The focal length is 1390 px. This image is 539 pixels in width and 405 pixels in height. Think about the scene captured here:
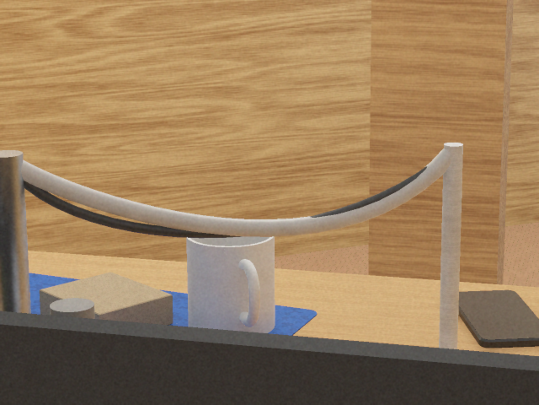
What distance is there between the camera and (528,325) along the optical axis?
51.20 inches

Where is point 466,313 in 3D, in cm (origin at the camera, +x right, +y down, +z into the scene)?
(19.0, 10.7, 133.5)

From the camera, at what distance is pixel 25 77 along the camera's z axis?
375.3 centimetres

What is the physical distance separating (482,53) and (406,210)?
366 millimetres

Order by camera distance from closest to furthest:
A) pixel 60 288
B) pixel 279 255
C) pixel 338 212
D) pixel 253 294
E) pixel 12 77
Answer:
pixel 338 212
pixel 253 294
pixel 60 288
pixel 12 77
pixel 279 255

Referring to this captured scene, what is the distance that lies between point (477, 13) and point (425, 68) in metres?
0.15

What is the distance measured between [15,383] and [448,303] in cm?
44.1

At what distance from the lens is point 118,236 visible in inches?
156.14

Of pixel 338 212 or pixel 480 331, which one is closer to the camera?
pixel 338 212

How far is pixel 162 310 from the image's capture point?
1.32 m

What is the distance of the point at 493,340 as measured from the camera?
4.144ft

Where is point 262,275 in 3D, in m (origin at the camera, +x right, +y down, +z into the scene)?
(-0.007, 0.067, 1.285)

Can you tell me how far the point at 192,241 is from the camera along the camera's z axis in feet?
4.21

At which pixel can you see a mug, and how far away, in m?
(231, 283), 1.273 m

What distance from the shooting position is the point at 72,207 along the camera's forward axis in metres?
1.01

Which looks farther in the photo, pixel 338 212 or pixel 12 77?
pixel 12 77

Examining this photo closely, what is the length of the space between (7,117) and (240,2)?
2.428 feet

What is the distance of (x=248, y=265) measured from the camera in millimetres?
1251
